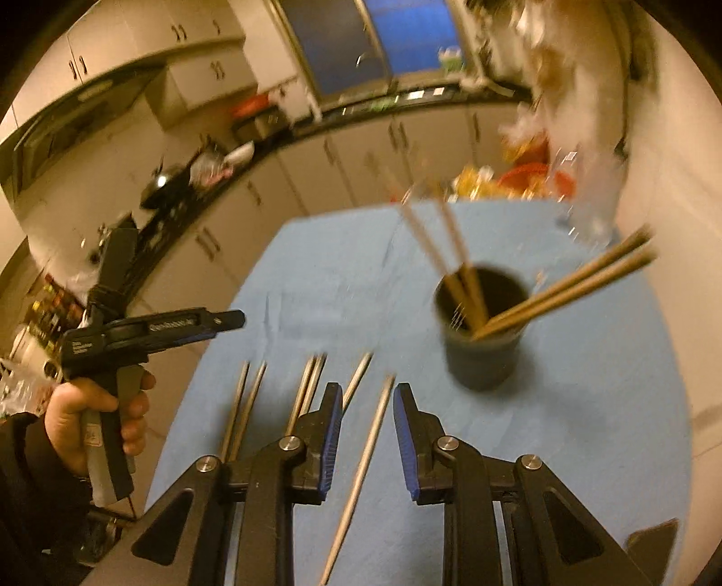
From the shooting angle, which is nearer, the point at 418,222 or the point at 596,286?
the point at 596,286

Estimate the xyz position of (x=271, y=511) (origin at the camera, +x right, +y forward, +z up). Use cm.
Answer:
(-2.3, 5.3, -4.7)

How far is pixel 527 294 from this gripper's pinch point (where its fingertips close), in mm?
154

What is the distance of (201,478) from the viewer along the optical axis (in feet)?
0.197

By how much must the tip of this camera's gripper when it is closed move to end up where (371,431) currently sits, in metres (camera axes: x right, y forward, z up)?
(0.005, 0.133, -0.077)

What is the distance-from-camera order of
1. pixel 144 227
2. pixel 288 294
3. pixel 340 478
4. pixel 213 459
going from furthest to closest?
pixel 144 227, pixel 288 294, pixel 340 478, pixel 213 459

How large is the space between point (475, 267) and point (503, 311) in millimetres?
49

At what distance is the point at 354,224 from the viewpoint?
0.515 meters

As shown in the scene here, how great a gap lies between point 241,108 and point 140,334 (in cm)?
195.8

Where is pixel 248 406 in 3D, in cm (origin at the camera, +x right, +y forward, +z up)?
(-14.9, 32.3, -11.4)

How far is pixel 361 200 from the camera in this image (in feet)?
5.080

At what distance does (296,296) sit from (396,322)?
0.578 feet

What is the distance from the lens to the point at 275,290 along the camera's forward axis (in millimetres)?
459

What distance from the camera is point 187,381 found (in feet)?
3.090

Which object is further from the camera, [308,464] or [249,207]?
[249,207]

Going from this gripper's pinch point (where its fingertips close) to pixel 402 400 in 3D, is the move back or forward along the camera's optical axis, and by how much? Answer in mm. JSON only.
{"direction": "back", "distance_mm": 20}

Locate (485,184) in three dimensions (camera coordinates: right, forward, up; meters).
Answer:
(0.361, 0.706, 0.402)

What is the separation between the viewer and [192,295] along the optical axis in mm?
965

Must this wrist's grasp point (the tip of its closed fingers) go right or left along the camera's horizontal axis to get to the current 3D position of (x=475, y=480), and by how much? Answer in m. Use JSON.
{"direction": "right", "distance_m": 0.030}

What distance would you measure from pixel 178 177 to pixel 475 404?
1.406 m

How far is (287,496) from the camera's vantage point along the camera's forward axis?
0.063m

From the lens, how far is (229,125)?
148.3 centimetres

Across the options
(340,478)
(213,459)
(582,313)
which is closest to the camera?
(213,459)

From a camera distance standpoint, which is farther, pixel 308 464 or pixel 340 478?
pixel 340 478

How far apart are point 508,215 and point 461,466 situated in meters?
0.458

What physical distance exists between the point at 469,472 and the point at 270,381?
0.316 meters

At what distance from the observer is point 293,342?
37.1cm
